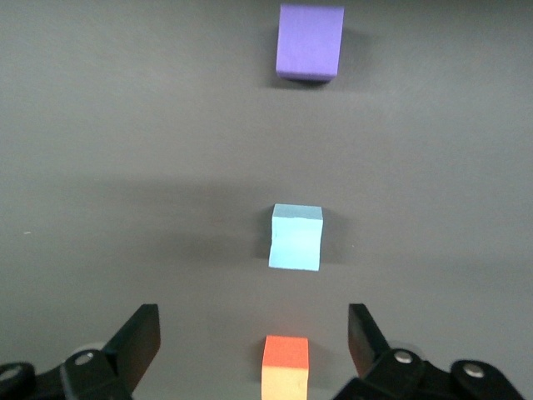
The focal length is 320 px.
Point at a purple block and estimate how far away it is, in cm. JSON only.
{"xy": [310, 33], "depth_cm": 31.0}
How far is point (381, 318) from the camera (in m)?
0.447
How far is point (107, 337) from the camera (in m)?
0.496
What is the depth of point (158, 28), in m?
0.376
